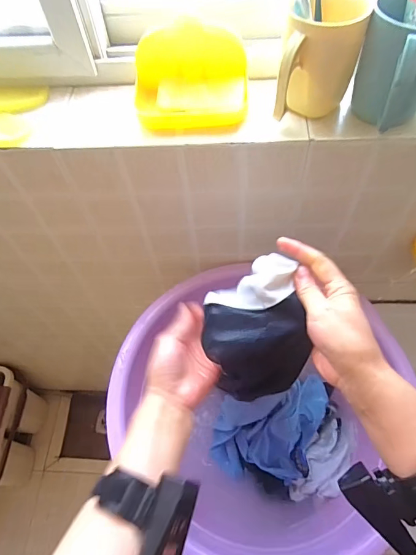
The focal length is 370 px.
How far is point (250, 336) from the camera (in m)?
0.361
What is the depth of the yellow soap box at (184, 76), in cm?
43.1
